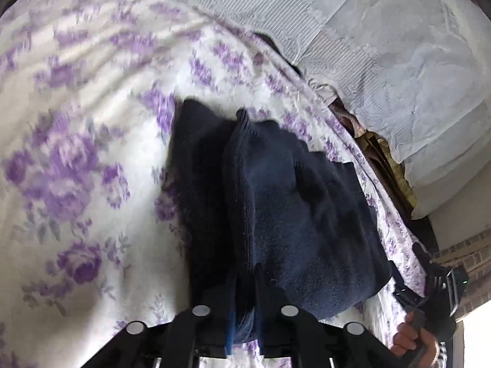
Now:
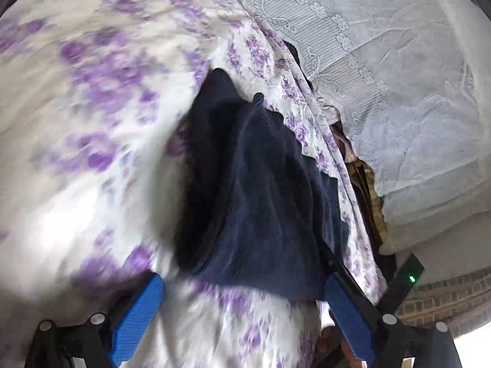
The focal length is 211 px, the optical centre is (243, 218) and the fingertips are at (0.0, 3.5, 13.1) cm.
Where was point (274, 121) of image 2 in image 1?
[269, 131]
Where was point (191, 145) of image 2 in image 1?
[182, 200]
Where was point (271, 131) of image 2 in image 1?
[269, 145]
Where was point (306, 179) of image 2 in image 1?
[320, 184]
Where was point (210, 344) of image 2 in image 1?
out of view
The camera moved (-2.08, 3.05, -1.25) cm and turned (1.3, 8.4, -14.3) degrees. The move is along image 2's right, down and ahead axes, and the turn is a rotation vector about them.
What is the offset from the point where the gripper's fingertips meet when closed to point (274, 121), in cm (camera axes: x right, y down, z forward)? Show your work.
Same point in image 1: (269, 131)
Lens distortion: too large to triangulate
Depth ≈ 22.6 cm
Right of the camera ≈ 3.5 cm
Down from the camera ≈ -11.3 cm
From the fingertips = (right, down, depth) - fingertips = (3.5, -11.3, 22.6) - (0.0, 3.5, 13.1) = (3.5, -14.8, 9.5) cm
Between the fingers? no
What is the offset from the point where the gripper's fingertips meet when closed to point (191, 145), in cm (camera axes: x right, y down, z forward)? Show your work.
Same point in image 1: (182, 200)
Lens distortion: small
Corrected for the turn = (182, 200) rotated by (-1.3, -8.4, 14.3) degrees = (154, 185)
Parallax in y = 185 - 145 = 40 px
Pixels from centre = 185 - 218 = -33 px
Depth = (focal length · move down - pixels from centre · move ahead) / parallax = (211 · 3.05 - (-33) · (-1.25)) / 40 = (643.55 - 41.25) / 40 = 602.3 / 40 = 15.1 cm
Right of the camera ≈ -4.0 cm
Down from the camera ≈ -5.5 cm
From the fingertips = (right, down, depth) - fingertips = (-4.0, -5.5, 15.1) - (0.0, 3.5, 13.1) = (-4.0, -9.0, 2.0) cm
Between the fingers? no
